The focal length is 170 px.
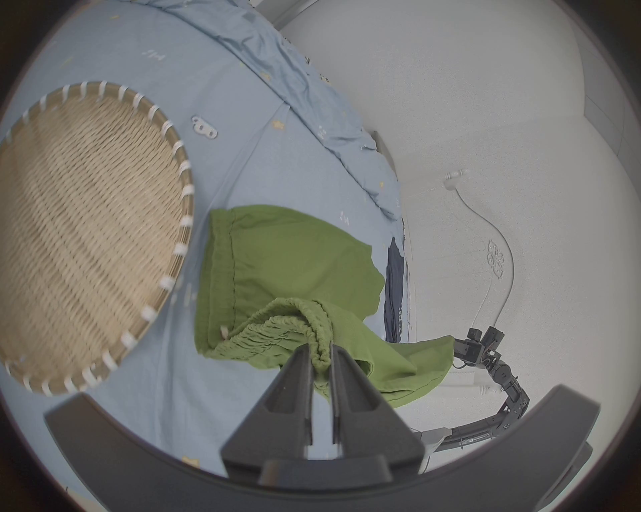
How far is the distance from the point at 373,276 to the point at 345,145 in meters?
0.459

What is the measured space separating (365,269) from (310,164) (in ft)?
1.087

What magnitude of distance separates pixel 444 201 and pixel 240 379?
55.26 inches

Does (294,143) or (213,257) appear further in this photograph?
(294,143)

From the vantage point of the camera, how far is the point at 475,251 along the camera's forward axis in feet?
2.631

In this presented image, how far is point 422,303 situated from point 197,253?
43.04 inches

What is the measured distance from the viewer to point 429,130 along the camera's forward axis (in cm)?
118.4

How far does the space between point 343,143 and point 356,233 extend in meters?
0.318

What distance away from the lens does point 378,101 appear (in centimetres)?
106.2

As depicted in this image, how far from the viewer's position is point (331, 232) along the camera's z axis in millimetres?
402

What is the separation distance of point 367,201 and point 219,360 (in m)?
0.706

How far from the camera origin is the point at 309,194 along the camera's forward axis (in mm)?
391

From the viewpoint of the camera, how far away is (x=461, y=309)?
763 mm

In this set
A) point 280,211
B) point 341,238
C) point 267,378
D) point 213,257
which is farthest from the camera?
point 341,238

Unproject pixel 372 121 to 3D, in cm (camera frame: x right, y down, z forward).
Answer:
(45.6, -117.9, 123.2)

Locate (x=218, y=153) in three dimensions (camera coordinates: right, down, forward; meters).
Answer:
(-0.160, -0.162, 0.224)

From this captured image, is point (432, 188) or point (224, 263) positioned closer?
point (224, 263)

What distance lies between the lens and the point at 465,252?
2.767 ft

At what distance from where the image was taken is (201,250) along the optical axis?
0.191 m

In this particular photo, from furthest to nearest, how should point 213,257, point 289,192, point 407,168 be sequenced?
1. point 407,168
2. point 289,192
3. point 213,257

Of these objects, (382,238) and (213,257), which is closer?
(213,257)

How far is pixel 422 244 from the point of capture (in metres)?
1.047

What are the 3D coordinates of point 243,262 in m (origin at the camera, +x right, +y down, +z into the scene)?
(-0.100, 0.008, 0.213)
